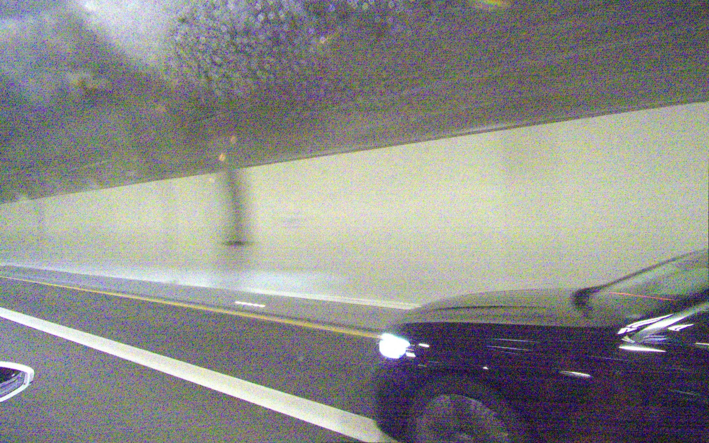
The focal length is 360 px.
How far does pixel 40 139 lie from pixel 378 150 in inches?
542

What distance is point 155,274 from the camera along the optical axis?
11155mm

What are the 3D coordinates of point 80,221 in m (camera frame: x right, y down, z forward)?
(-10.87, -0.25, 14.38)

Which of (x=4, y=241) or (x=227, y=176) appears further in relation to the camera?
(x=4, y=241)

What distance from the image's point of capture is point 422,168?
6.70 meters

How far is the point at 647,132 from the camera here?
16.2 ft

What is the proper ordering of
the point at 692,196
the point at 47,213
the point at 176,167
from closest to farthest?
the point at 692,196 < the point at 176,167 < the point at 47,213

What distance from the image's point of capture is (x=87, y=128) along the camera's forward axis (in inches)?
453

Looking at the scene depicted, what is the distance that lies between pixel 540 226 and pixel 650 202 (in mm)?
1415

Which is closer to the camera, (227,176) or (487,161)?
(487,161)

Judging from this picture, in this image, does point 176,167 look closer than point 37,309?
No

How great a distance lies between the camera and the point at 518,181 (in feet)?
19.4

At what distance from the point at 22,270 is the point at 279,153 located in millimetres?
13528

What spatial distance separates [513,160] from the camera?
5.87 metres

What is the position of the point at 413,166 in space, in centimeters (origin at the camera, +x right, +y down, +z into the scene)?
(108, -111, 675)

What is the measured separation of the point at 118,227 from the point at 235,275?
21.2ft

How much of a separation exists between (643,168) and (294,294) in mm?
6593

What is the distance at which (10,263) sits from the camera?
1773 centimetres

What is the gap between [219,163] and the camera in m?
9.25

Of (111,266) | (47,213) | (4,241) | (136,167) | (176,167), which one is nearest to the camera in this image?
(176,167)

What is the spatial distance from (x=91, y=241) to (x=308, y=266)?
1069 centimetres

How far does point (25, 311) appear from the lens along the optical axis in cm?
710

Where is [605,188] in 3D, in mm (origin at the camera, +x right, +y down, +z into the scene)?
(3679, -569, 5314)
